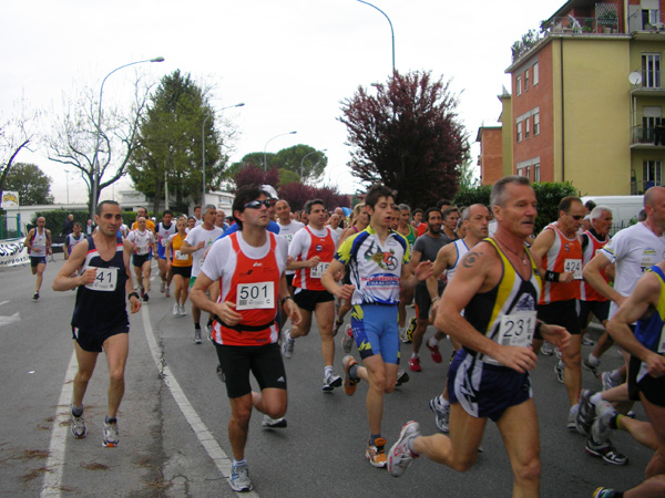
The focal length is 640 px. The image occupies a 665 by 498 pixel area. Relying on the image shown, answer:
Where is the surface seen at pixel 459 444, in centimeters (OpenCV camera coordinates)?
(69, 107, 349)

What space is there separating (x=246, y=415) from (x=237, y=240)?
1.26 m

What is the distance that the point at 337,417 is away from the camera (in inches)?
238

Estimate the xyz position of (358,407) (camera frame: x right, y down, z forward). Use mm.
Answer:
(261, 1591, 6387)

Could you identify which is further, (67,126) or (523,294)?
(67,126)

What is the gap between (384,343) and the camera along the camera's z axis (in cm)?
518

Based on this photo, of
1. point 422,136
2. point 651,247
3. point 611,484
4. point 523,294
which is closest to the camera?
point 523,294

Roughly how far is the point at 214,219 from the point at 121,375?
5907 millimetres

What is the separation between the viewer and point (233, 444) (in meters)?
4.47

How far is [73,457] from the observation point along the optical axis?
5.05m

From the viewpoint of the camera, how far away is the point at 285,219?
33.6ft

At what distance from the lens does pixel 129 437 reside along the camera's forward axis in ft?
18.1

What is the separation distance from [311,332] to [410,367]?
3.19 m

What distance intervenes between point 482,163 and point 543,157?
76.8 ft

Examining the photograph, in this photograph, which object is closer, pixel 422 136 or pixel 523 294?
pixel 523 294

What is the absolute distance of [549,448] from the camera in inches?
200

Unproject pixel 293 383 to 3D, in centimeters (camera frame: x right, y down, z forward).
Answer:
(-46, 156, 739)

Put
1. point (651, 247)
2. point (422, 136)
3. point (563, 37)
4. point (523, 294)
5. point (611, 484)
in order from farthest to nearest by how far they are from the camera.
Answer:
point (563, 37)
point (422, 136)
point (651, 247)
point (611, 484)
point (523, 294)

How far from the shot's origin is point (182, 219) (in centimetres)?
1293

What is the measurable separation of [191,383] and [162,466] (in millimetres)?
2552

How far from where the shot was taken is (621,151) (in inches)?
1551

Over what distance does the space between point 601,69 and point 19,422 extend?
131 ft

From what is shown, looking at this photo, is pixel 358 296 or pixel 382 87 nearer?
pixel 358 296
